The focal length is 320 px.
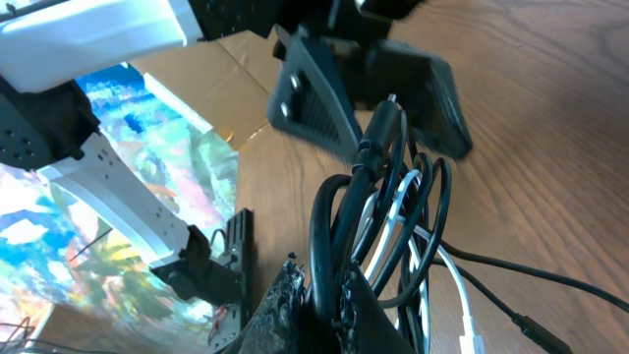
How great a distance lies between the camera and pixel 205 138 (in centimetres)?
100.8

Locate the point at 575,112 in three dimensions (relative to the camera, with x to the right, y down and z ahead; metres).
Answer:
(0.308, -0.074, 0.369)

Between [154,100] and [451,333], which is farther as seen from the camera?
[154,100]

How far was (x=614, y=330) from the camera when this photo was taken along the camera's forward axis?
0.246m

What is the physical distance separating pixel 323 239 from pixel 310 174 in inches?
22.23

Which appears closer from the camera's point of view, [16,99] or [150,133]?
[16,99]

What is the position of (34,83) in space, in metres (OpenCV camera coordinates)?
(-0.236, -0.079, 0.270)

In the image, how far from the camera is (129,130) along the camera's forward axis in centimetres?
96.0

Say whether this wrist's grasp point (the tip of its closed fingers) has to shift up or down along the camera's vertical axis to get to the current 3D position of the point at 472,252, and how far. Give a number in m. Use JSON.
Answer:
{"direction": "down", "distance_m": 0.050}

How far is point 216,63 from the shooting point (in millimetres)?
869

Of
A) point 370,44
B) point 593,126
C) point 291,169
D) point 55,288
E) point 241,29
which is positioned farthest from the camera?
point 55,288

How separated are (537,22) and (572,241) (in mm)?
379

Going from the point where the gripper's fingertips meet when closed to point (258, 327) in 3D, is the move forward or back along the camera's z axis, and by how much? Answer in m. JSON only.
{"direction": "back", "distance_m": 0.027}

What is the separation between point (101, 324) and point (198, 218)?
0.818m

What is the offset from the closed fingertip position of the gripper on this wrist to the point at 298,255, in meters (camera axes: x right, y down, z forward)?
(-0.022, 0.099, 0.442)

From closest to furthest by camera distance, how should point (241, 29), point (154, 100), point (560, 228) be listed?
point (241, 29) < point (560, 228) < point (154, 100)

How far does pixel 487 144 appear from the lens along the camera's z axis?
0.422 m

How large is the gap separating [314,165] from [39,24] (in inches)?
19.25

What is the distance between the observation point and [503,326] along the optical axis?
11.46 inches

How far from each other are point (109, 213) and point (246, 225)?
0.317m

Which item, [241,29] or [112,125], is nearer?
[241,29]

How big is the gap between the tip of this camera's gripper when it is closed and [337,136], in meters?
0.101

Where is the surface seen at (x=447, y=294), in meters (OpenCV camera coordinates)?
(0.147, 0.128, 0.342)

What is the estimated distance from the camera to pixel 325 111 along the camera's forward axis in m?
0.184

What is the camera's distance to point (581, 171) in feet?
1.075

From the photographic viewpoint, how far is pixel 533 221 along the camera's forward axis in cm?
32.9

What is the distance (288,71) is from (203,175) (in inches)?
38.03
